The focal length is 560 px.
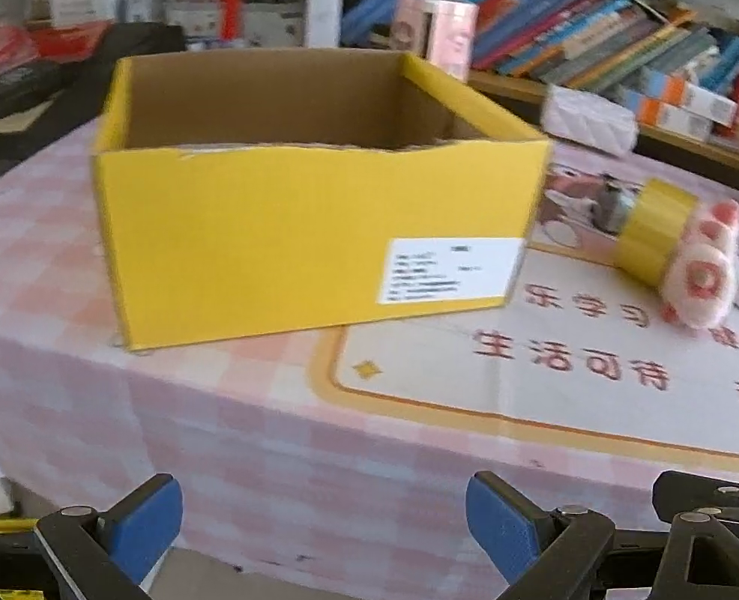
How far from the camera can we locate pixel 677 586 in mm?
65

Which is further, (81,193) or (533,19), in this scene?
(533,19)

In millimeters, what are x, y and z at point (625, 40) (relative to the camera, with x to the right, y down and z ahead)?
(387, -394, 714)

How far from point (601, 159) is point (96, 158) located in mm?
613

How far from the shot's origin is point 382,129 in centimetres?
48.7

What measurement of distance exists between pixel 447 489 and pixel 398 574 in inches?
4.05

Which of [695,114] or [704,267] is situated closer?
[704,267]

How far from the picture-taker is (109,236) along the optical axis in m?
0.24

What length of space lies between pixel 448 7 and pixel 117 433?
478 mm

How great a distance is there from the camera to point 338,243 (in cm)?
29.3

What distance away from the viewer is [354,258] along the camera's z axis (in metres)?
0.30

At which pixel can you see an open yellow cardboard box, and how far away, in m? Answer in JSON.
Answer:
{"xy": [309, 220], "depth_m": 0.278}

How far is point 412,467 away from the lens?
272 millimetres

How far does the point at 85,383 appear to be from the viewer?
0.29m

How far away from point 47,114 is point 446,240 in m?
0.53

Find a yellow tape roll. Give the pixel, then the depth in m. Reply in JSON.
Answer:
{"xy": [650, 231], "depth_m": 0.374}

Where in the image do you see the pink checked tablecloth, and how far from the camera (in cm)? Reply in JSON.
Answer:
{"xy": [40, 370], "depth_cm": 29.4}

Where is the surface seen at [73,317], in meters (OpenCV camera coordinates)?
(-0.179, 0.008, 0.306)

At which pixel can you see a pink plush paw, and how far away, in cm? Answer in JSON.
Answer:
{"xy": [699, 273], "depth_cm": 34.7}

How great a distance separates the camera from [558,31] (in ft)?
2.38

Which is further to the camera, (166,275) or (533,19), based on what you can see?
(533,19)
